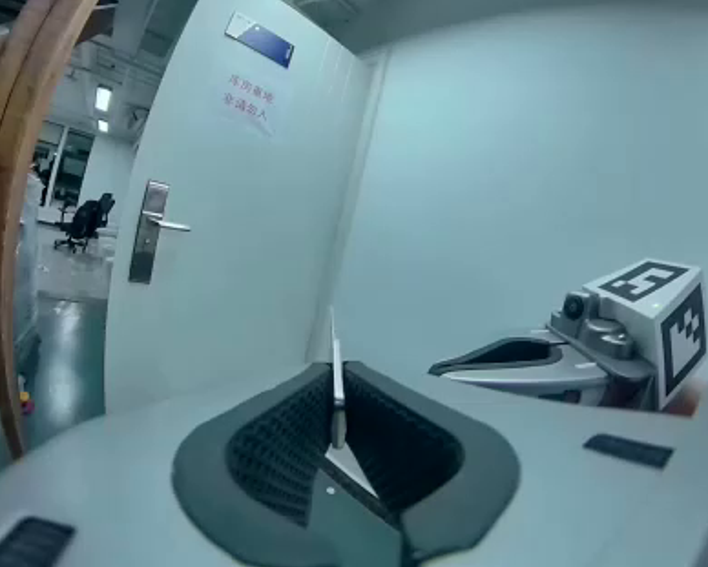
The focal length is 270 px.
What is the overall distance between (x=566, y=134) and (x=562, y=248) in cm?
38.2

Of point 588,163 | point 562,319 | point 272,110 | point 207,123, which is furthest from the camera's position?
point 272,110

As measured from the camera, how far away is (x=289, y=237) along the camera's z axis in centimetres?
114.9

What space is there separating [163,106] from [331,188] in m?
0.78

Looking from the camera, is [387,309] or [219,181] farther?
[387,309]

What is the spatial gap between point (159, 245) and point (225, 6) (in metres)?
0.92

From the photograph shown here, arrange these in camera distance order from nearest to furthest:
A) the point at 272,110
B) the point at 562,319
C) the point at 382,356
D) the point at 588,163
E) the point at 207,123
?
the point at 562,319
the point at 588,163
the point at 207,123
the point at 272,110
the point at 382,356

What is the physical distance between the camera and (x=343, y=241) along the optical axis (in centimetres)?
130.1

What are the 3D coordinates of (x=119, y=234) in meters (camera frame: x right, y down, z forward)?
(-0.735, -0.128, 0.689)

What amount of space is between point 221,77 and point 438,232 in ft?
3.25

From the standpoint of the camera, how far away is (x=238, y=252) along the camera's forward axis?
1.00m

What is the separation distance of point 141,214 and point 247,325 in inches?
23.88

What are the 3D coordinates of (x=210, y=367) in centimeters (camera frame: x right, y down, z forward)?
(-58.0, 36.3, 105.8)

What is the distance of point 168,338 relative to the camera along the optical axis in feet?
2.96

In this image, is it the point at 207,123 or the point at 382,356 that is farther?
the point at 382,356

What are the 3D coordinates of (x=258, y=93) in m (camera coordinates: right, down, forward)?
(-0.364, -0.714, 0.852)

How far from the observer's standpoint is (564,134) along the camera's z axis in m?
0.70

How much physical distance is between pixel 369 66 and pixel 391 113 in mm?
381

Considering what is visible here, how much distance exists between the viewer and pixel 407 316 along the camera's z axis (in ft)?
3.57

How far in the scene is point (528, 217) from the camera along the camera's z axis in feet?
2.65

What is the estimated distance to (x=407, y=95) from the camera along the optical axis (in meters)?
1.07

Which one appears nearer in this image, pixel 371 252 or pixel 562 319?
pixel 562 319

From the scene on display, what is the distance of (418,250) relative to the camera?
1.06 meters
